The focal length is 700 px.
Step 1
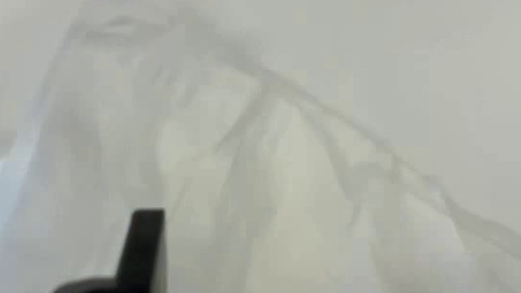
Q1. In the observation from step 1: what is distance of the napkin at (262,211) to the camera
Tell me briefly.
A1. It's 237mm away.

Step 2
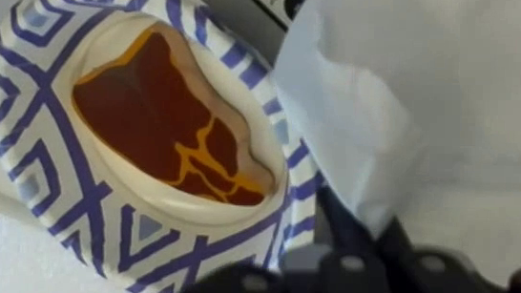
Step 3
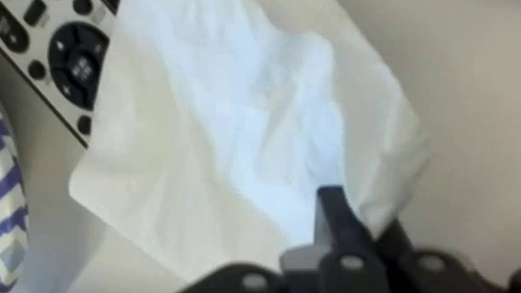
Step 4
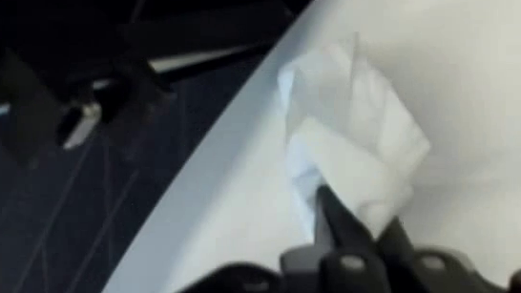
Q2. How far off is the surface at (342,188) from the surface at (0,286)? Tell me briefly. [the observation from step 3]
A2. 155mm

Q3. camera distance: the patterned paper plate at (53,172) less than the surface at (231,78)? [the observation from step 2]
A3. No

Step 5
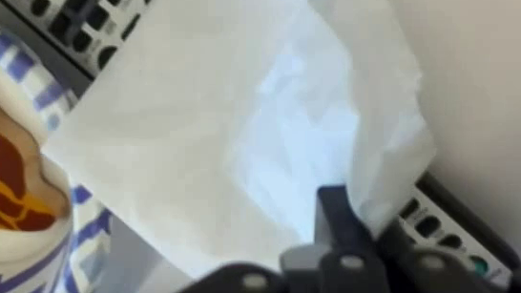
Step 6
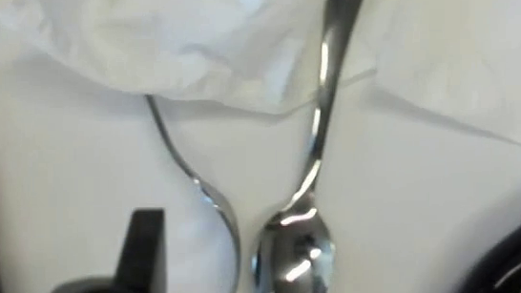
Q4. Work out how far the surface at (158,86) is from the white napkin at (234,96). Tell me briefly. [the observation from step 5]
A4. Roughly 23mm.

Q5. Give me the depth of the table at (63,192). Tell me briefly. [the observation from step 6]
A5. It's 311mm away.

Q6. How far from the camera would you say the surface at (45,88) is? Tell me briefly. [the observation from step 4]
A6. About 149mm from the camera.

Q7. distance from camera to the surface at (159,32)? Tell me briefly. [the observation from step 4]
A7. It's about 213mm away.

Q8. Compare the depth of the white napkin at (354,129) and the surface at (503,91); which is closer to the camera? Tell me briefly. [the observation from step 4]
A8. The nearer one is the white napkin at (354,129).

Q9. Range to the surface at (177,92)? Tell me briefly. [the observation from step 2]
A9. Around 266mm.

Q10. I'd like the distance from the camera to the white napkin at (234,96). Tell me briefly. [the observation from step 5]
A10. 189mm.

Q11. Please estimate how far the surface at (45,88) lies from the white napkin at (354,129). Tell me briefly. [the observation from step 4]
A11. Straight line: 71mm.

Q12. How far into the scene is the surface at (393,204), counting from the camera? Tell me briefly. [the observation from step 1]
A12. Approximately 239mm.

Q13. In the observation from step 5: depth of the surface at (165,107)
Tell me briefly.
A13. Close to 196mm.

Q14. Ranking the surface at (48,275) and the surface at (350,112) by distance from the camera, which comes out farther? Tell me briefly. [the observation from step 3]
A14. It would be the surface at (48,275).

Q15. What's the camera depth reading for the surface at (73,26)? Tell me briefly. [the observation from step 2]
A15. 268mm or so.

